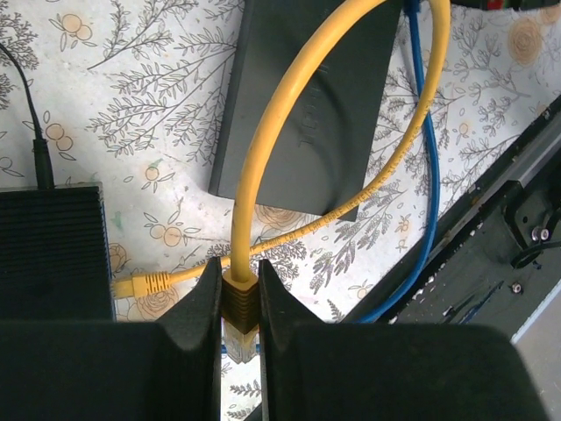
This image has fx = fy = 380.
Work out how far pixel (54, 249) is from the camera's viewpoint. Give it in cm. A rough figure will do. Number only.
19

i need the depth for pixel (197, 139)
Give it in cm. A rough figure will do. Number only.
24

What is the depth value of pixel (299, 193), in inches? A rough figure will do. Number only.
10

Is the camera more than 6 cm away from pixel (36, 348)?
Nope

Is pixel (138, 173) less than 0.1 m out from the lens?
Nope

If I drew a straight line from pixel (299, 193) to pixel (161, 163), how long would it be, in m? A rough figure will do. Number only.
0.09

